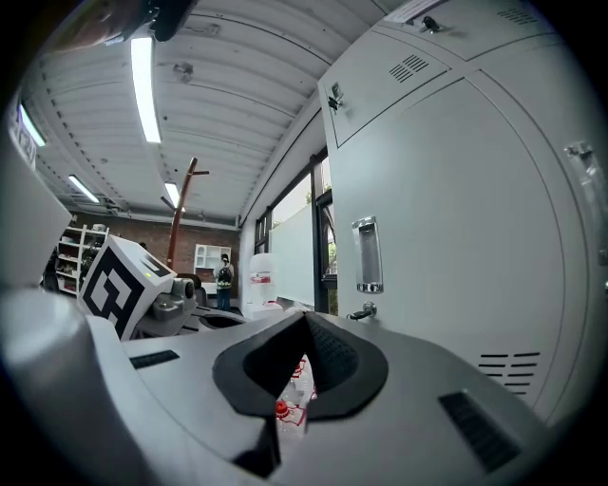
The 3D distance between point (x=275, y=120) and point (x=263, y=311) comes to 2.09 meters.
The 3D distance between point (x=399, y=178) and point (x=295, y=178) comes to 2.16 meters.
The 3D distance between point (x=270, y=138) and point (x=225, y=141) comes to 0.64 meters.
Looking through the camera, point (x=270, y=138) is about 1.67 meters away.
